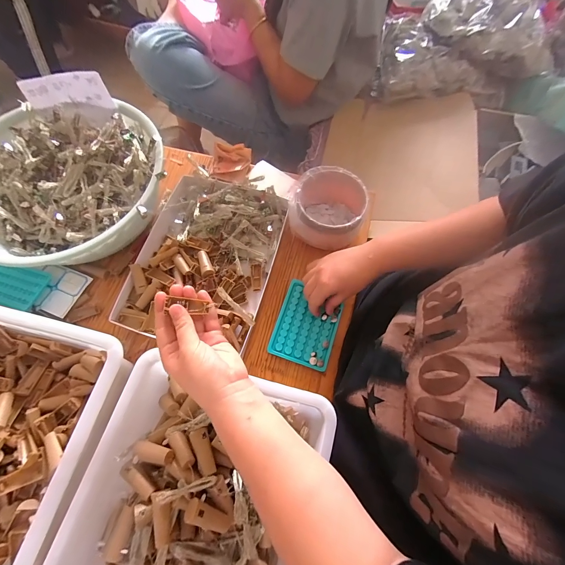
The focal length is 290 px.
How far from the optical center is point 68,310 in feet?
1.548

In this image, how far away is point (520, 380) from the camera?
8.01 inches

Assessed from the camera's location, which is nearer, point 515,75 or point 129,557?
point 129,557

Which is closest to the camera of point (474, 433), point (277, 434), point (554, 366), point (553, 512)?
point (553, 512)

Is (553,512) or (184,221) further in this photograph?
(184,221)

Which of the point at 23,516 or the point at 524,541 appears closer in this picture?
the point at 524,541

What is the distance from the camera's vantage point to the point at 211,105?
0.721m

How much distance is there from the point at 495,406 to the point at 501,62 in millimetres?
858

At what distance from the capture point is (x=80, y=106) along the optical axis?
0.518m

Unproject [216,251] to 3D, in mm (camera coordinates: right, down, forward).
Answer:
(-115, -54, 495)

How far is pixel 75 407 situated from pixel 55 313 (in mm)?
189

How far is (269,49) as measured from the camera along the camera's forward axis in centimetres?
71.8

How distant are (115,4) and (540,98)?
1916 millimetres

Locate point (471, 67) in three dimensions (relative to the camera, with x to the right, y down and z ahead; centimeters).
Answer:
(46.2, -52.5, 70.1)

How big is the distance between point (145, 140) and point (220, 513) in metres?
0.564

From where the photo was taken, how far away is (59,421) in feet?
1.189

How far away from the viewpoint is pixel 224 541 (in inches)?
13.38

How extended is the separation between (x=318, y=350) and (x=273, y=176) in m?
0.371

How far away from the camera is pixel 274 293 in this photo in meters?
0.492

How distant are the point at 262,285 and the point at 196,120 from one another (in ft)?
1.826

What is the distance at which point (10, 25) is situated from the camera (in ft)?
3.754

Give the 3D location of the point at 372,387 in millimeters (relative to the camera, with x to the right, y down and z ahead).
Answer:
(111, 129, 352)

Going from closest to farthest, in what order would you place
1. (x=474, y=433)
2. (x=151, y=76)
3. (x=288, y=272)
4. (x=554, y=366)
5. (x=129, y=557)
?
(x=554, y=366)
(x=474, y=433)
(x=129, y=557)
(x=288, y=272)
(x=151, y=76)
